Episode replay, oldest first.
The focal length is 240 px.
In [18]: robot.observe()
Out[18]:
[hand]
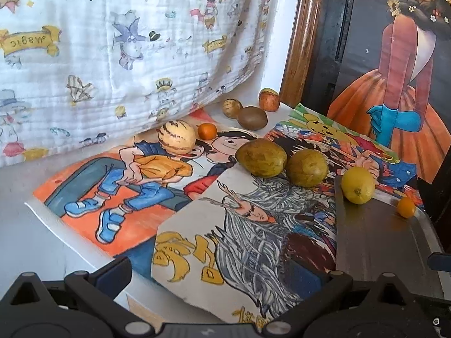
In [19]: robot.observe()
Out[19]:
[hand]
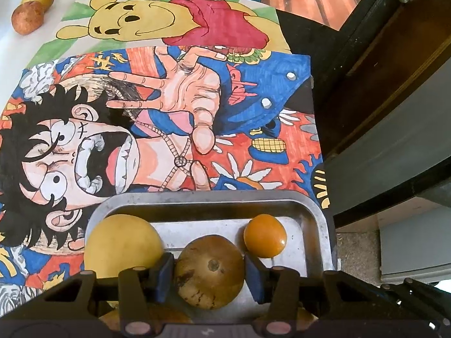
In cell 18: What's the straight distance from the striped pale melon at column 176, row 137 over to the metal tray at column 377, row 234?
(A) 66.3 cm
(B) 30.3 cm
B
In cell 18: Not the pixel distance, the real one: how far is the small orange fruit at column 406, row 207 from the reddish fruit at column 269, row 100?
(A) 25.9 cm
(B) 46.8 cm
B
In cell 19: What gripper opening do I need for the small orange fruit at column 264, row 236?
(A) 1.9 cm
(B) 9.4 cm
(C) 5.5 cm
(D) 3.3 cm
D
